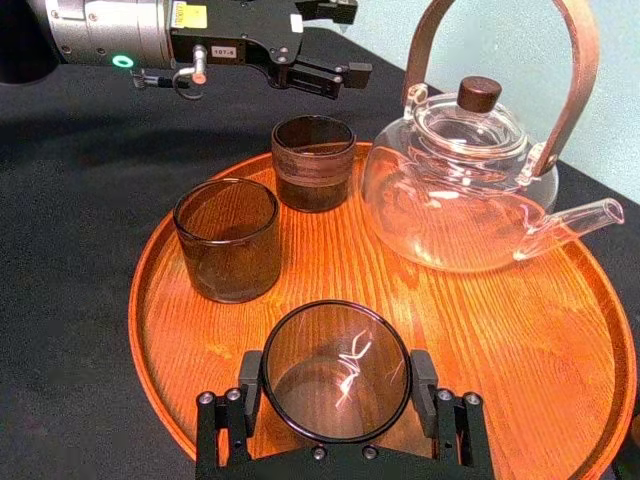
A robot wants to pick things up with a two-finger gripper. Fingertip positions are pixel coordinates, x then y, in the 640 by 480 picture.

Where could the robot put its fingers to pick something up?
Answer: [[263, 164], [364, 165]]

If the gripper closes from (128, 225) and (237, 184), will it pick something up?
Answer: No

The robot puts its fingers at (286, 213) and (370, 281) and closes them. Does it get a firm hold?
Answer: No

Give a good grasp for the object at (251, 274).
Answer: [[165, 251], [295, 229]]

